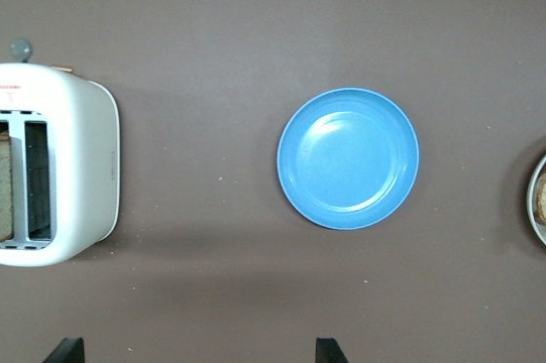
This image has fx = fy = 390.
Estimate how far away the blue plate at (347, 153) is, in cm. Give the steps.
True size: about 19.9 cm
Opposite edges: (284, 191), (412, 127)
Size in the image = sqrt((412 - 284)^2 + (191 - 127)^2) = 143 px
Distance = focal length * true size / size in the image = 390 * 19.9 / 143 = 54.3 cm
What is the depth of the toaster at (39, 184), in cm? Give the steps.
True size: about 21.6 cm
Opposite edges: (39, 65), (39, 265)
Size in the image = 265 - 65 = 200 px
Distance = focal length * true size / size in the image = 390 * 21.6 / 200 = 42.1 cm
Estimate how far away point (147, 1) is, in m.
0.548
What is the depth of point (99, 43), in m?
0.556
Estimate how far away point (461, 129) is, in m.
0.564
